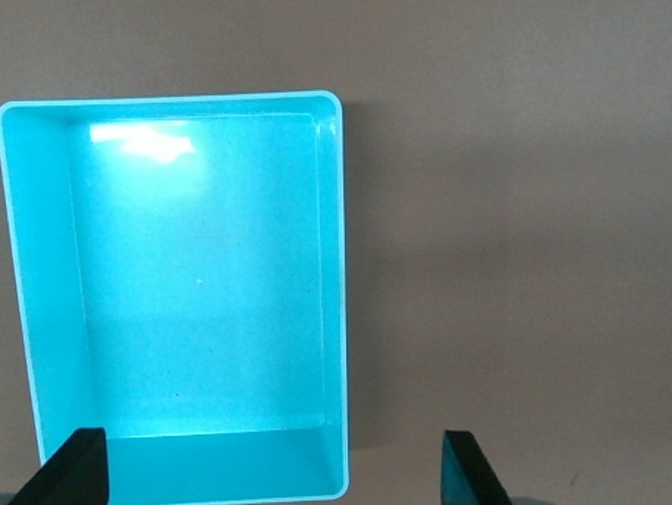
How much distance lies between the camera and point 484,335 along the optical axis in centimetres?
55.8

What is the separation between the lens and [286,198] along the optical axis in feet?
1.674

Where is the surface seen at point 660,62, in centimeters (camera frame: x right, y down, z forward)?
(29.5, -17.3, 52.6)

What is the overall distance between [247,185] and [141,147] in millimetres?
97

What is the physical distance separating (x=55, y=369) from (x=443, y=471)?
1.301 ft

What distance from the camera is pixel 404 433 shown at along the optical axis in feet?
1.868

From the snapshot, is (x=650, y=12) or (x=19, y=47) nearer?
(x=19, y=47)

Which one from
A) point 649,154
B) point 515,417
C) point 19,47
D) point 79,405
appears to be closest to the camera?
point 19,47

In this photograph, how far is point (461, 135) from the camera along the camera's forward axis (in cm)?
51.8

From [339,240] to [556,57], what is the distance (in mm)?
271

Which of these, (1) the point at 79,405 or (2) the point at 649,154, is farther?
(2) the point at 649,154

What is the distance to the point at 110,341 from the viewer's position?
51.8 cm

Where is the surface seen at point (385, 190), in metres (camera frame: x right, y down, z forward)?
(0.044, -0.057, 0.520)

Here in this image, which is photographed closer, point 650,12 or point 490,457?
point 650,12

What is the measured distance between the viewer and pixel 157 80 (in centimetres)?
47.9

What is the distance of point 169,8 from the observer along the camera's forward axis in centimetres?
47.0

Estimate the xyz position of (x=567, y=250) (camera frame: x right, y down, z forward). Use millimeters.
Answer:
(220, -2, 551)

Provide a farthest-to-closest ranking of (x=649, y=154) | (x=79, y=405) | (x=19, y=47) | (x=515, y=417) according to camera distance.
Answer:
(x=515, y=417)
(x=649, y=154)
(x=79, y=405)
(x=19, y=47)

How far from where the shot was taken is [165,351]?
0.526 metres

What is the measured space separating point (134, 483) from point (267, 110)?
1.100ft

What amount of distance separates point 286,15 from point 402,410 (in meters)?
0.382

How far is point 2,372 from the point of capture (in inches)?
20.18

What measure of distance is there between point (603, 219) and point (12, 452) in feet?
1.990
